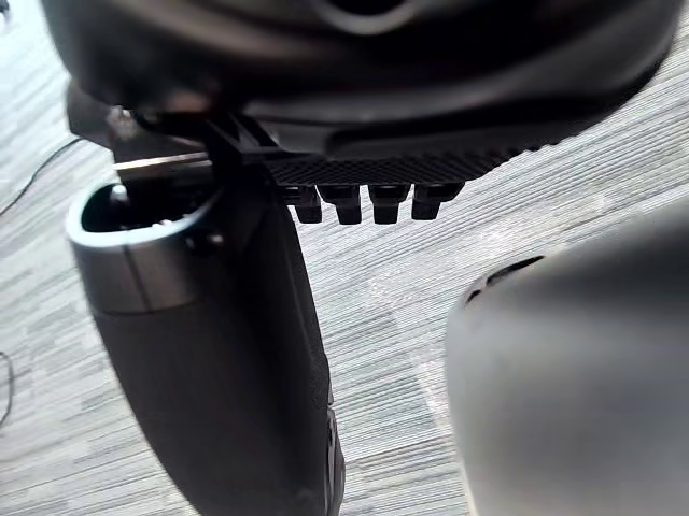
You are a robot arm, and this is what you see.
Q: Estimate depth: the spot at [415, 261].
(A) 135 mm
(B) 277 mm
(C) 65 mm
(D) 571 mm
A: (D) 571 mm
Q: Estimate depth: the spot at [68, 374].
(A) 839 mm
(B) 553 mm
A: (A) 839 mm
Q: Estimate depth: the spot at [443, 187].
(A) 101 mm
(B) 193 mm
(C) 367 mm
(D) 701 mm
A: (A) 101 mm
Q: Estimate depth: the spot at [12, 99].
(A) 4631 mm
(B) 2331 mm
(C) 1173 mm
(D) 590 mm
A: (C) 1173 mm
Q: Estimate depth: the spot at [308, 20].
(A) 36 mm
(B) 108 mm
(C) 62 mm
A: (A) 36 mm
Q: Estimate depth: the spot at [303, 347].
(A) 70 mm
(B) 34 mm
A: (A) 70 mm
